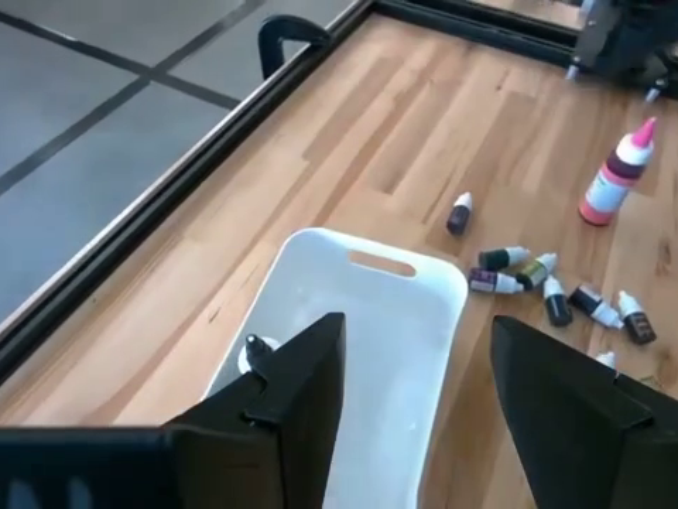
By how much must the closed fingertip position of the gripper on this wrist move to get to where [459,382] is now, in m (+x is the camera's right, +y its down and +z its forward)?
(0.077, 0.084, 0.254)

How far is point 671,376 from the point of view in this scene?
354 millimetres

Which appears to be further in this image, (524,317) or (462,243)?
(462,243)

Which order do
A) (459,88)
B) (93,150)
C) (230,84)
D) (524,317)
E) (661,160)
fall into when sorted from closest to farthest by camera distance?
(524,317) → (661,160) → (459,88) → (93,150) → (230,84)

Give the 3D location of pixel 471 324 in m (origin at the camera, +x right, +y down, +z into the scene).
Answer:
(0.116, 0.061, 0.392)

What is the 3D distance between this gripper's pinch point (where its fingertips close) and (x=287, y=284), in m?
0.266

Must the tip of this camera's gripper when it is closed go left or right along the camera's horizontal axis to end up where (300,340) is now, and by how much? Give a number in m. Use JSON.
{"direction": "left", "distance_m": 0.029}

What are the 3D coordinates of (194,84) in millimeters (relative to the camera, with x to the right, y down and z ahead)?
(-648, -770, 2142)

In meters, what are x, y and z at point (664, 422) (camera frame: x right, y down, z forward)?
(0.043, 0.022, 0.056)

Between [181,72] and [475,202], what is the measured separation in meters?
2.079

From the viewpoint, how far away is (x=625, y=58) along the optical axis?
562 mm

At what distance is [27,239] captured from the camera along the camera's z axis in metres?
1.636

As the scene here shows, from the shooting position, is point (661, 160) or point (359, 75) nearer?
point (661, 160)

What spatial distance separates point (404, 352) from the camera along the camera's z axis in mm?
375

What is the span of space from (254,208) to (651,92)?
538mm

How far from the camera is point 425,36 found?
2.219 feet

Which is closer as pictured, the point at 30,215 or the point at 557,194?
the point at 557,194

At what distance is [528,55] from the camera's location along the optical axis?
2.088 feet

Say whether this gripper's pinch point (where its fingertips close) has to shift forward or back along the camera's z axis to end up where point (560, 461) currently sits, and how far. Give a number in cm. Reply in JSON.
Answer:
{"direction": "back", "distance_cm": 3.6}

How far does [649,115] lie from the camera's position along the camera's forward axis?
559mm

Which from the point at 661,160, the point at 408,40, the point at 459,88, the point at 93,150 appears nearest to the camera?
the point at 661,160

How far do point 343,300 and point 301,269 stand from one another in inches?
2.05

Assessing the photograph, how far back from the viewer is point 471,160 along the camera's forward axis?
1.688 feet

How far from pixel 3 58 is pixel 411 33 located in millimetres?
2378

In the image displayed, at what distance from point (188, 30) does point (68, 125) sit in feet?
2.695

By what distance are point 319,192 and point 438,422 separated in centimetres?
26.1

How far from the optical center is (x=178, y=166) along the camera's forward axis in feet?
1.629
